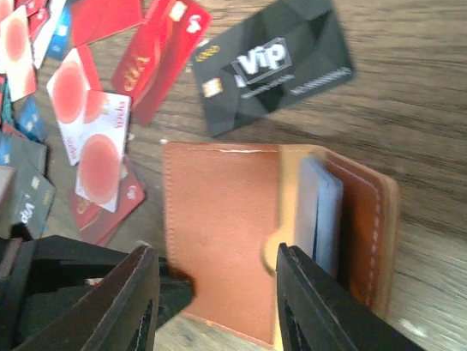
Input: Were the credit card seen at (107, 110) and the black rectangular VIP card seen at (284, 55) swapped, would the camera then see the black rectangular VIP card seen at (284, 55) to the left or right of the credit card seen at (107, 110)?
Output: left
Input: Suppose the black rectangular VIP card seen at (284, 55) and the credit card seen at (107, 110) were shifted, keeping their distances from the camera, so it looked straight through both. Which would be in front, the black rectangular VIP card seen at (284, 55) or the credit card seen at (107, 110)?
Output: the black rectangular VIP card
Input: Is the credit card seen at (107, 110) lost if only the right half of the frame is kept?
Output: yes
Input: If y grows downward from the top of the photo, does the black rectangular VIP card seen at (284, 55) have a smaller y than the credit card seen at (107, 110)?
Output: yes
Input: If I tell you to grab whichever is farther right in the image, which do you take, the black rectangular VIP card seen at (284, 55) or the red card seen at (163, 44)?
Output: the black rectangular VIP card
